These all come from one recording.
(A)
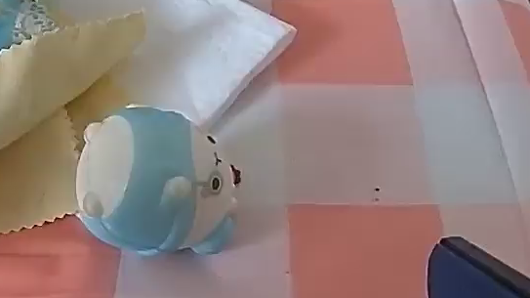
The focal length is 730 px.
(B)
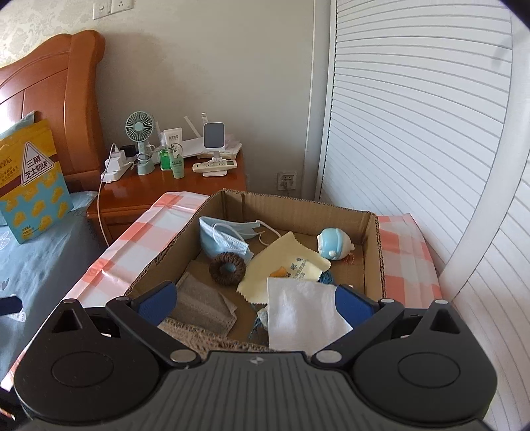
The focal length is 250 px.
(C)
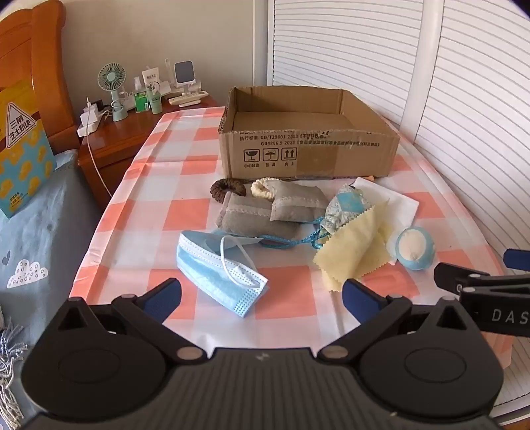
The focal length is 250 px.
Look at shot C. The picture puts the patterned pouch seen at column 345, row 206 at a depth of 25.4 cm.
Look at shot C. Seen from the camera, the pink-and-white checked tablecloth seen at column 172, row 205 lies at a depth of 31.6 cm.
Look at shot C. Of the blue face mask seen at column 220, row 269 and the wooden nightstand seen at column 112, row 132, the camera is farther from the wooden nightstand.
